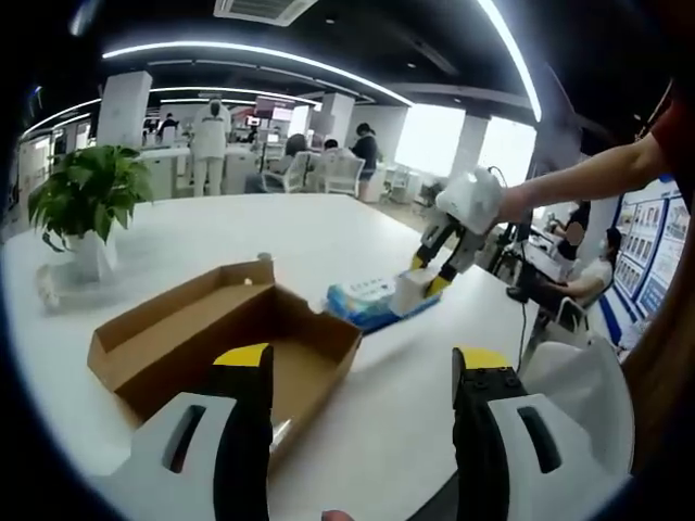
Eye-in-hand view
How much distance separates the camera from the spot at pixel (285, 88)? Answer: about 203.4 inches
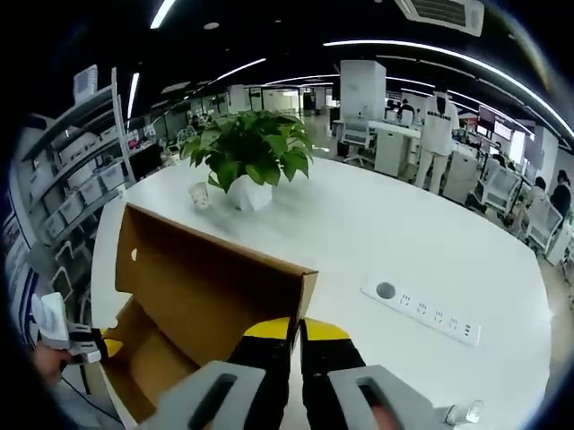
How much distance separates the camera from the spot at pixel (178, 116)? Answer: about 170.6 inches
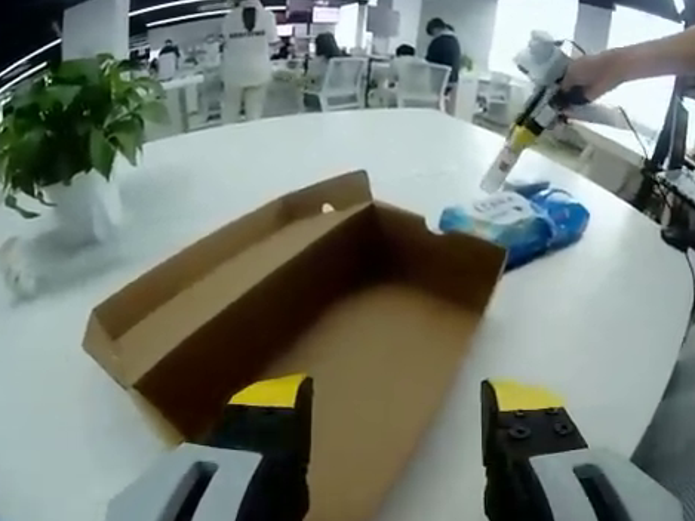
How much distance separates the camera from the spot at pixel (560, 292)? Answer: about 13.6 inches
